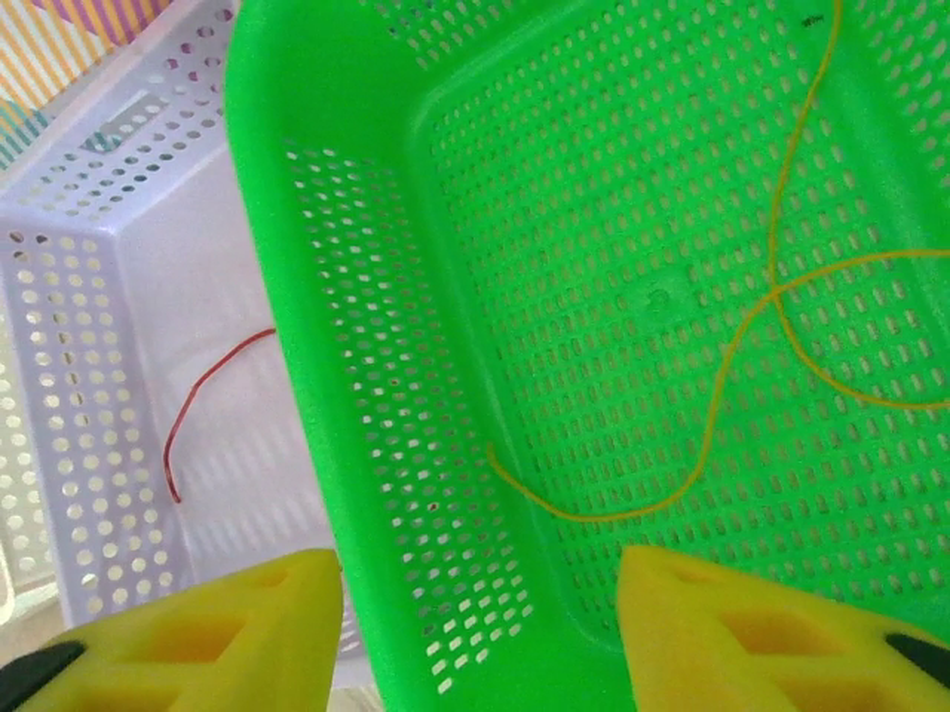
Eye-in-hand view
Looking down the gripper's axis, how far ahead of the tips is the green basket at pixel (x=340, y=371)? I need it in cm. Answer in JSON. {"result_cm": 14.4}
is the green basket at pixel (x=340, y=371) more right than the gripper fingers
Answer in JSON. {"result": false}
